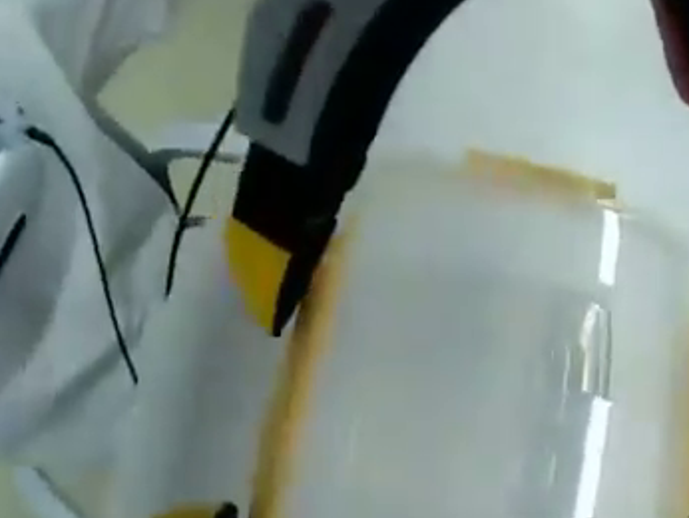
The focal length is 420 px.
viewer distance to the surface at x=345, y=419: 19.4 centimetres
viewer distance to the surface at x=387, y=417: 19.0 centimetres
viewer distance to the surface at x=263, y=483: 18.5 centimetres
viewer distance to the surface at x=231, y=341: 22.5 centimetres
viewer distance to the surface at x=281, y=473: 18.6 centimetres
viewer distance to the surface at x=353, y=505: 17.3 centimetres
